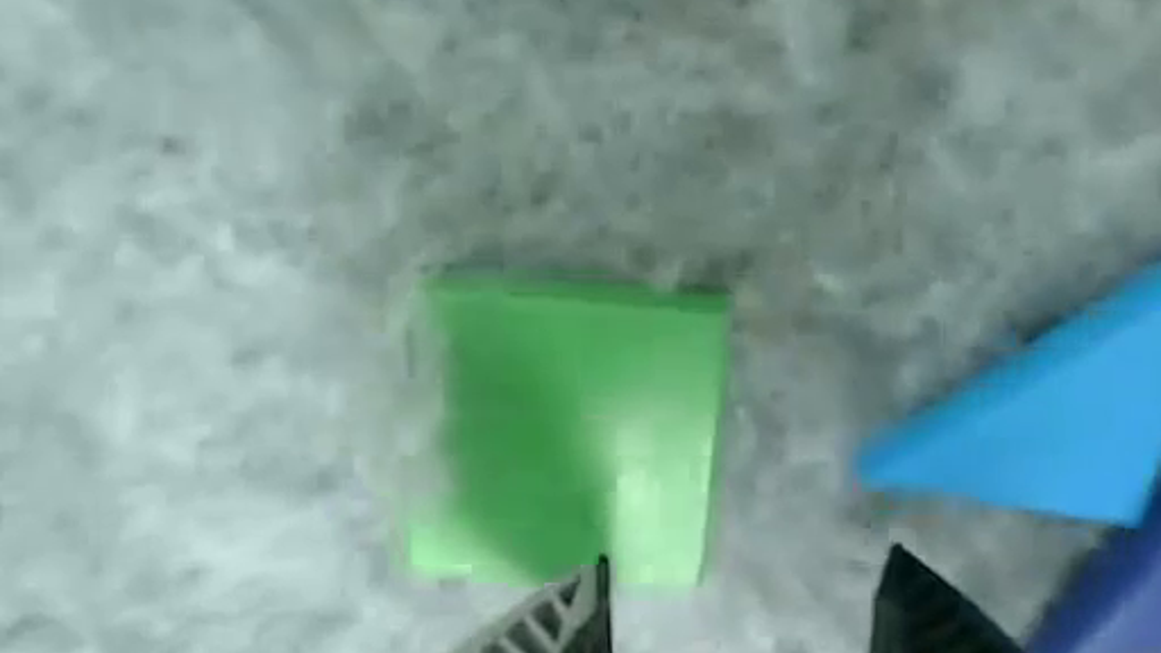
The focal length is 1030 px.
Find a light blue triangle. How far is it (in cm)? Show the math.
Pixel: (1064, 413)
Edge pixels: (1041, 333), (1147, 503)
Span in pixels = sqrt((1147 - 1041)^2 + (503 - 333)^2) = 200 px
Physical span ≈ 2.3 cm
Distance from the camera = focal length * physical span / span in pixels = 1030 * 2.3 / 200 = 11.8 cm
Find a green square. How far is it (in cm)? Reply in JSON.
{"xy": [570, 431], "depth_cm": 11.2}
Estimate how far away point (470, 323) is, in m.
0.106
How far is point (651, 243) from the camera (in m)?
0.105
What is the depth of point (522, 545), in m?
0.119
